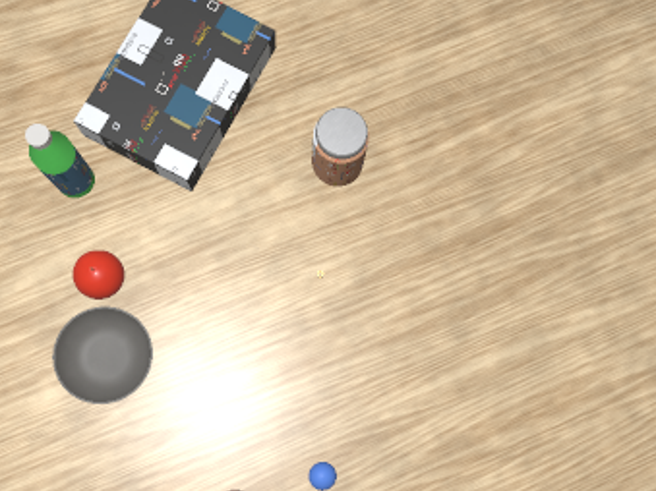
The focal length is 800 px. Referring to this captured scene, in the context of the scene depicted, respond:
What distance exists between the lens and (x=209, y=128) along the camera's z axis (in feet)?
3.91

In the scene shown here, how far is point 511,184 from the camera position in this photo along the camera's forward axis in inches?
49.17

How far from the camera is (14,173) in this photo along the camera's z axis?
1.22 metres

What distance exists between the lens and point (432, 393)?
1166 mm

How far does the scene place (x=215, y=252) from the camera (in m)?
1.21

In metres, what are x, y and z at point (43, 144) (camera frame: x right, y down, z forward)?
(-0.363, -0.129, 1.046)

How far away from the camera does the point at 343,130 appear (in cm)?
112.0

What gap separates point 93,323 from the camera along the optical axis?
1.16 meters

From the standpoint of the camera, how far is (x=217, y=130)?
1.20 meters

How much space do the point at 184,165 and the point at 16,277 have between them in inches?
11.69

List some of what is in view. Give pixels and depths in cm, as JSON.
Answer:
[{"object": "bottle", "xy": [59, 161], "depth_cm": 108.9}, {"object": "box", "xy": [177, 82], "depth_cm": 120.6}, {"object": "jar", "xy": [339, 145], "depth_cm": 111.4}]

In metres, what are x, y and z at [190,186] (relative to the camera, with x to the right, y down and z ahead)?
(-0.203, -0.087, 1.204)
